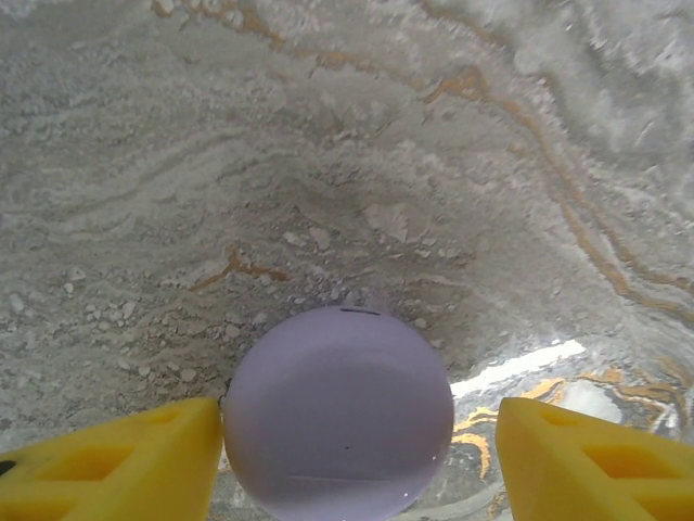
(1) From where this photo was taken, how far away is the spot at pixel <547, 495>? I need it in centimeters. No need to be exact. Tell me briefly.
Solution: The spot at pixel <547, 495> sits about 7 cm away.
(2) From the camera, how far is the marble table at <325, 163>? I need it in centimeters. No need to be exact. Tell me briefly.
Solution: The marble table at <325, 163> sits about 9 cm away.
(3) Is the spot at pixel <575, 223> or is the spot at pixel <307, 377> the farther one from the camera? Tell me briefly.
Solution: It would be the spot at pixel <575, 223>.
